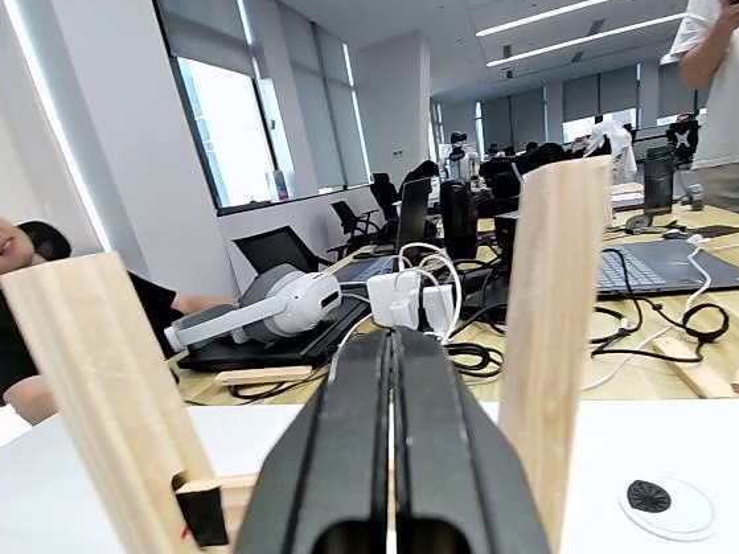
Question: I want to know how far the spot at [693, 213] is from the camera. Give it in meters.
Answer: 1.061 metres.

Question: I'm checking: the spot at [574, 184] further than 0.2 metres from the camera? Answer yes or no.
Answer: No.

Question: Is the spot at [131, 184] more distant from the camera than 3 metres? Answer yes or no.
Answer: No.

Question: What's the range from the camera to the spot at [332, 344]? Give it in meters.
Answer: 0.610 metres.

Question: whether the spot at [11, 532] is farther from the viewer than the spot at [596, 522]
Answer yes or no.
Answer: Yes.

